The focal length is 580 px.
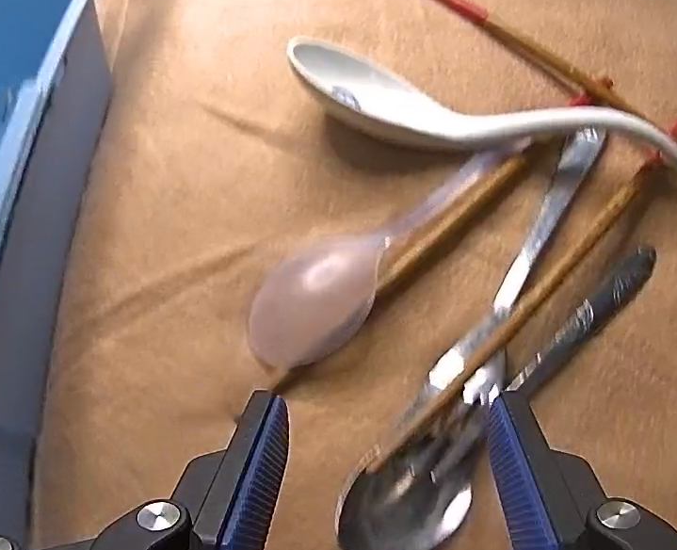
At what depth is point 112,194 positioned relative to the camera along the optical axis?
21.4 centimetres

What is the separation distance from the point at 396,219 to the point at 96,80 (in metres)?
0.144

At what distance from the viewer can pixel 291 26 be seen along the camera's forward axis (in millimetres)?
248

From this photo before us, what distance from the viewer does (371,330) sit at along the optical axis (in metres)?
0.194

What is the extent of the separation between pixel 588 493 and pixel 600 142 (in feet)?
0.627

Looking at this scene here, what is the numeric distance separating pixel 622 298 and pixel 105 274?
0.192 meters

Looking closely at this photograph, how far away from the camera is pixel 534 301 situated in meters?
0.187

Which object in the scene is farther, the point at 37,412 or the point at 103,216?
the point at 103,216

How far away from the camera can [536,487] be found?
8.5cm

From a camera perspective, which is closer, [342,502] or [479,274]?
[342,502]

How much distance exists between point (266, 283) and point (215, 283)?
18 millimetres

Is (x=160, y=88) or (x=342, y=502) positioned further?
(x=160, y=88)

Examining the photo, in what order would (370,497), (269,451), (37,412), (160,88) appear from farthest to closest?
(160,88) → (37,412) → (370,497) → (269,451)

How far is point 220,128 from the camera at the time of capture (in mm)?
223

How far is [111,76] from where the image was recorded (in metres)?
0.253

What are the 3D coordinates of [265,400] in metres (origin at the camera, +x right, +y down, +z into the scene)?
(-0.015, 0.025, 0.115)

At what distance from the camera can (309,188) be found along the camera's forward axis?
21.5 cm

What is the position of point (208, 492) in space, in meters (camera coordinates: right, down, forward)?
(-0.021, 0.035, 0.087)

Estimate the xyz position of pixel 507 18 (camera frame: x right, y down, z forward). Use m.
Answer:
(0.083, -0.129, 0.261)

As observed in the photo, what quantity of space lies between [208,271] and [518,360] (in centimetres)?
11.1

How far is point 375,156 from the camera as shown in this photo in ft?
0.730

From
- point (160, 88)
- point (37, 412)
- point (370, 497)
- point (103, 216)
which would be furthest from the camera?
point (160, 88)

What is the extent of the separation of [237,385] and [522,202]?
127 mm
